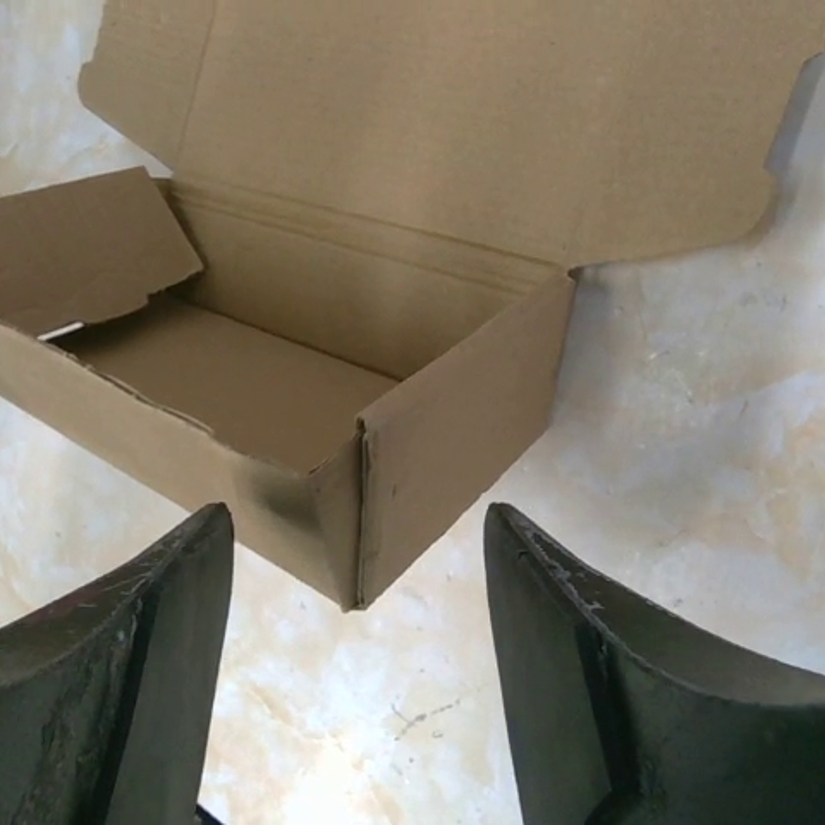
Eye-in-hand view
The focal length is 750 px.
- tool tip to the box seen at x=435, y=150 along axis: 5.6 in
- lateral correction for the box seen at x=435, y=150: Right
